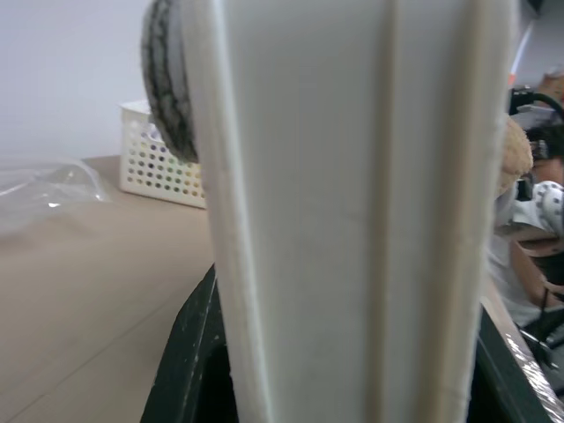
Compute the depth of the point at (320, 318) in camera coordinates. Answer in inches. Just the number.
2.3
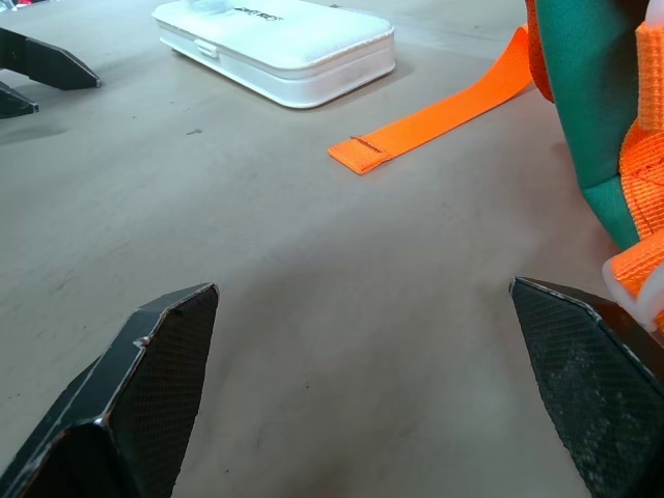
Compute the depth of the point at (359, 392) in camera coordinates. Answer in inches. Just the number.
4.0
